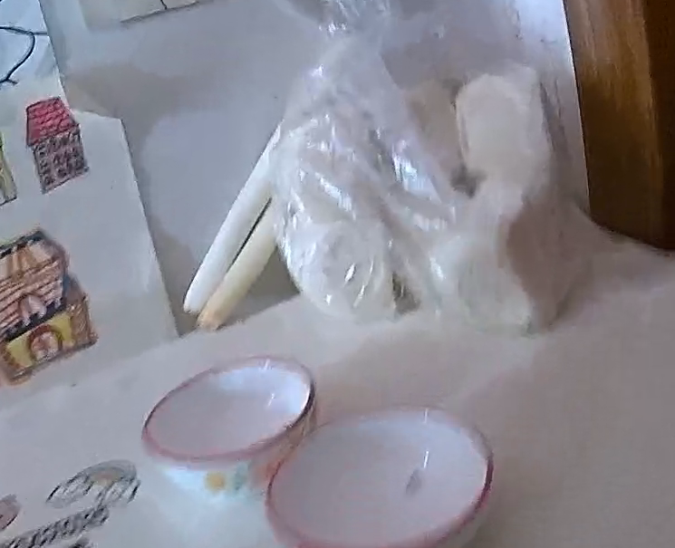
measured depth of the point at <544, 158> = 0.40 meters
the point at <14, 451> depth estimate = 0.39 meters
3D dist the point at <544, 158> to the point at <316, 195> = 0.14 meters
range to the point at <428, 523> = 0.26 meters
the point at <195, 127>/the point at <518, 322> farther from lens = the point at <195, 127>
